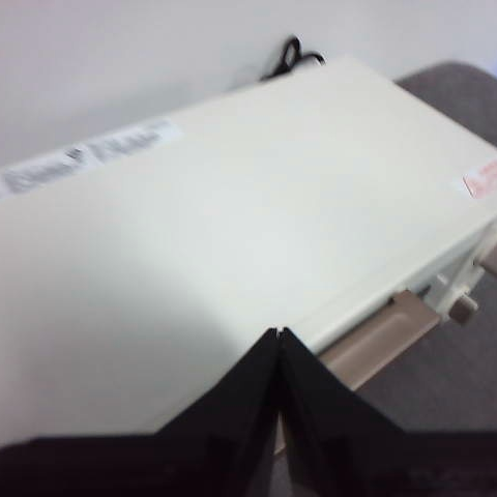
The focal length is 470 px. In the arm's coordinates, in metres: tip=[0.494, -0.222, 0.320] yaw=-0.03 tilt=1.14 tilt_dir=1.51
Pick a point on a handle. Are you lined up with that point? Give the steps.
Handle: at (379, 347)
Spot straight below the gripper: (267, 481)
Error right in the picture ≈ 0.058 m
Error up in the picture ≈ 0.070 m
Picture right, in the arm's axes = (cos(yaw), sin(yaw)) = (cos(-0.03), sin(-0.03)) = (1.000, -0.030)
Picture up, in the arm's axes = (-sin(yaw), cos(yaw)) = (0.030, 1.000)
Move = error right * picture right + error up * picture up = 0.058 * (1.000, -0.030) + 0.070 * (0.030, 1.000) = (0.060, 0.068) m
New position = tip + move = (0.494, -0.222) + (0.060, 0.068) = (0.554, -0.154) m
Length of the move = sqrt(0.060^2 + 0.068^2) = 0.091 m
Lined up (within 0.02 m)? 0.091 >= 0.02, so no
